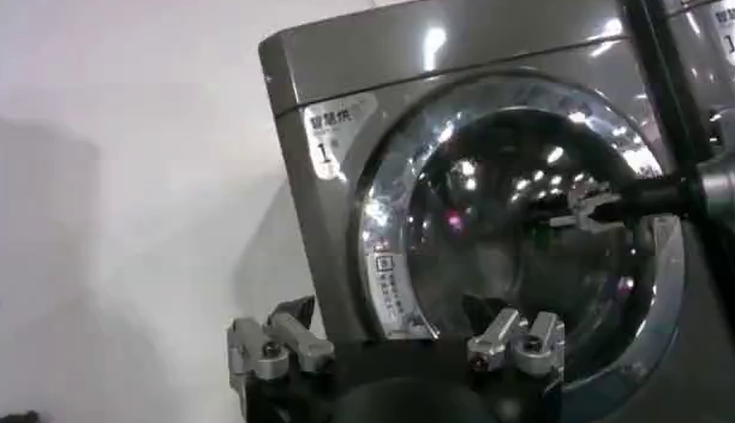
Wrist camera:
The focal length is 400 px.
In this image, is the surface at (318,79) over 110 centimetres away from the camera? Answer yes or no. no
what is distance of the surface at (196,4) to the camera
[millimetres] 1436 millimetres
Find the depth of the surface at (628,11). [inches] 30.7 inches
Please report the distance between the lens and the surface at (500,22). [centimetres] 69.4 centimetres
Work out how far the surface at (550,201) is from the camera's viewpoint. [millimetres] 667 millimetres
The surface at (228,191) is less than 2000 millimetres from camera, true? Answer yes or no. yes
